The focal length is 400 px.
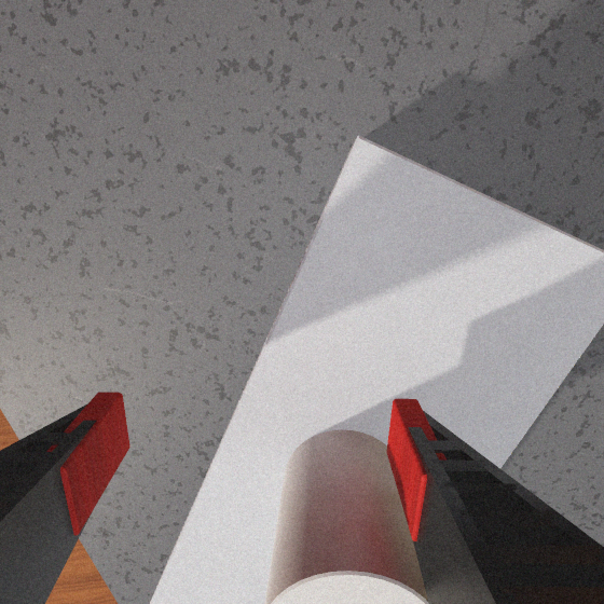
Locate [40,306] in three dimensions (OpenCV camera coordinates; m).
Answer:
(-0.110, 0.002, 0.169)

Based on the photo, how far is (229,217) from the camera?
0.503ft

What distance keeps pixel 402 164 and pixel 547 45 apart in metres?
0.069

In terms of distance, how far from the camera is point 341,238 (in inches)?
4.82

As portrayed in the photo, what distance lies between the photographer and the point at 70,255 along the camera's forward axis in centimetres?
16.1

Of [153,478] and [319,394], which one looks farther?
[153,478]

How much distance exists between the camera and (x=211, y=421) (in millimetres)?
179

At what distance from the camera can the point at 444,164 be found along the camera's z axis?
143mm

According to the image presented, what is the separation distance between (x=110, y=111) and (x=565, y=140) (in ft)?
0.529

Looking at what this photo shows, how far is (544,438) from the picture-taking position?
0.560 feet

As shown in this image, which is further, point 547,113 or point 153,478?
point 153,478

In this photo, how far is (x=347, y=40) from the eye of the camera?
0.134 m

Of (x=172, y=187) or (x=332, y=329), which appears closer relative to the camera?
(x=332, y=329)

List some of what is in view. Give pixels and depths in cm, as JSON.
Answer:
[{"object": "cylinder", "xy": [342, 527], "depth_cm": 10.0}, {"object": "box", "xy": [383, 332], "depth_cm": 13.0}]

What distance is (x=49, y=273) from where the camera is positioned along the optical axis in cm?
16.4

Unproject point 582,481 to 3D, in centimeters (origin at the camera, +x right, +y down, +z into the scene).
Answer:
(12.3, 7.9, 17.5)

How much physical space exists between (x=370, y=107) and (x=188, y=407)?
14.1 cm

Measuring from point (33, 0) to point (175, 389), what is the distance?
0.495ft
